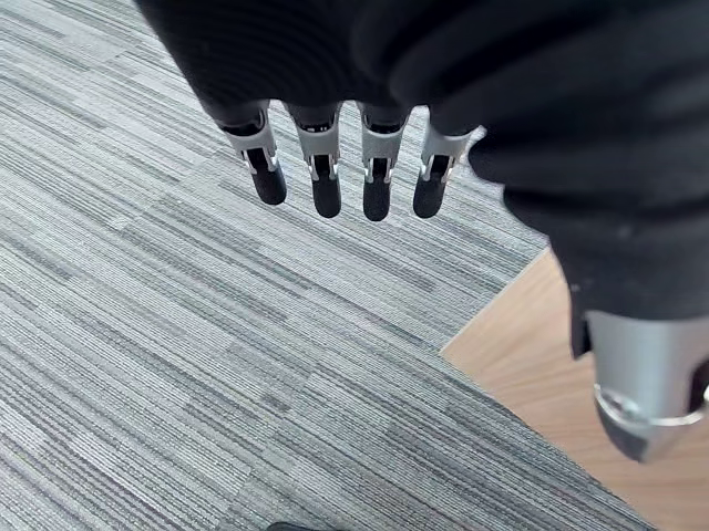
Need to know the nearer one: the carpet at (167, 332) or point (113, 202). That would be the carpet at (167, 332).
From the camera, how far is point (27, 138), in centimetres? Maybe 76.5 cm.
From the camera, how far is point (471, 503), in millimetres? 505 mm from the camera.
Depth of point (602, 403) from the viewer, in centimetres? 6.3 cm, roughly.
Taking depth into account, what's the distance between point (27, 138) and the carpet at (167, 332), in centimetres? Roughly 63.6 cm.
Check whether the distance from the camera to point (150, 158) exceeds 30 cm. Yes.
